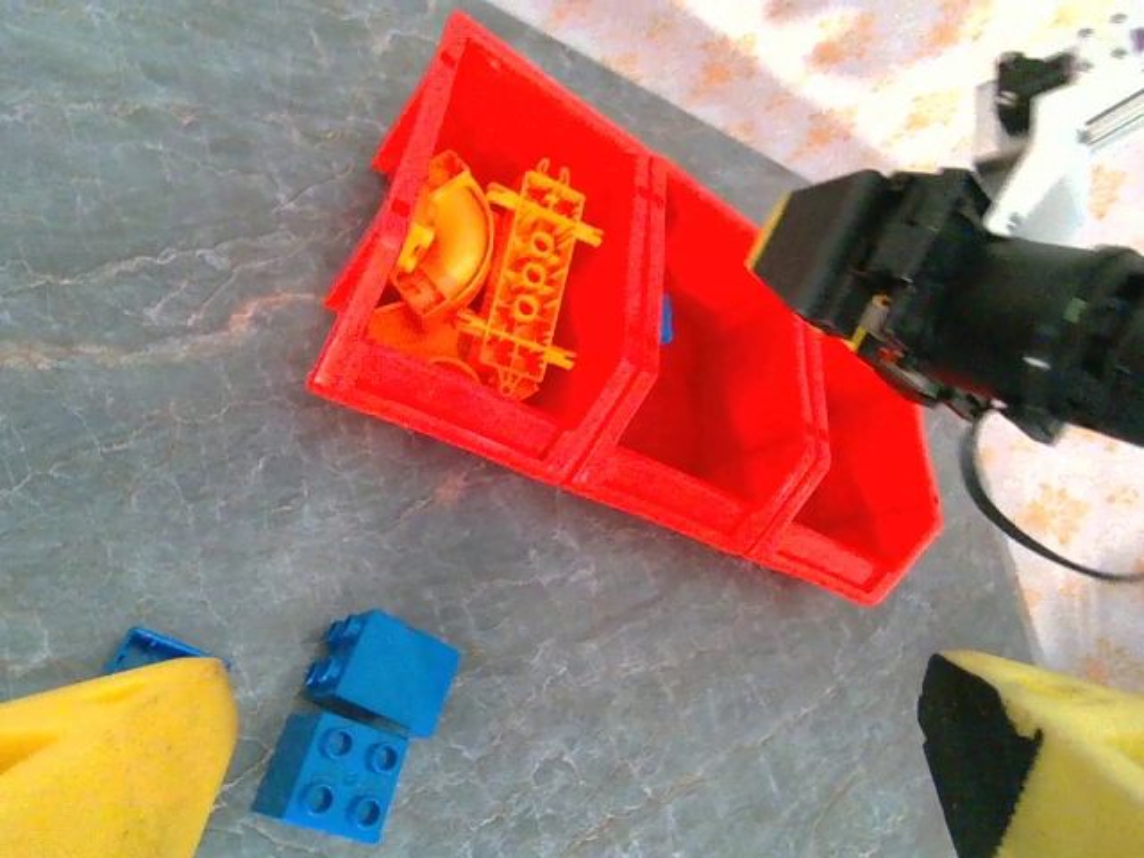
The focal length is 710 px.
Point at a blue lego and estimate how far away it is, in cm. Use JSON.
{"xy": [390, 671], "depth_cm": 24.4}
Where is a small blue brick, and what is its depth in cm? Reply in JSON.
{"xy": [335, 767], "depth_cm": 21.7}
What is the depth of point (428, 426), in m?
0.288
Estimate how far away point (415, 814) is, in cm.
26.3
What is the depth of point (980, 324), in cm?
23.8
